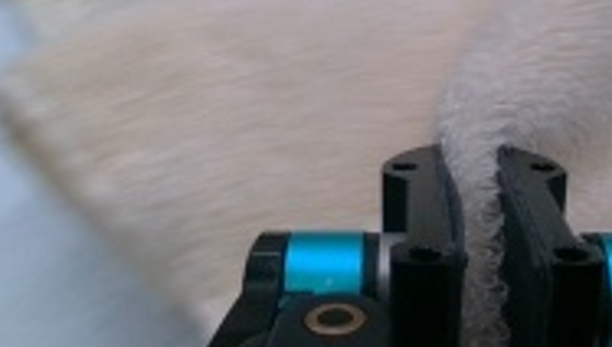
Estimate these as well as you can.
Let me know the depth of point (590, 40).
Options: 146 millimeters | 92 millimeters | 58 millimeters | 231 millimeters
146 millimeters
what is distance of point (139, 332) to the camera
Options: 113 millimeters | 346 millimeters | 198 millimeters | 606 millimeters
198 millimeters
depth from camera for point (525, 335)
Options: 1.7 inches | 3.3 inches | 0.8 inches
3.3 inches
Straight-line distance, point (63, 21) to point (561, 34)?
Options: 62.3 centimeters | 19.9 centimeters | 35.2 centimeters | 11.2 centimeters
19.9 centimeters
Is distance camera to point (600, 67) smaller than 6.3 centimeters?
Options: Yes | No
No
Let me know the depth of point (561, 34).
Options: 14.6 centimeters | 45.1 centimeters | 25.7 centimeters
14.6 centimeters
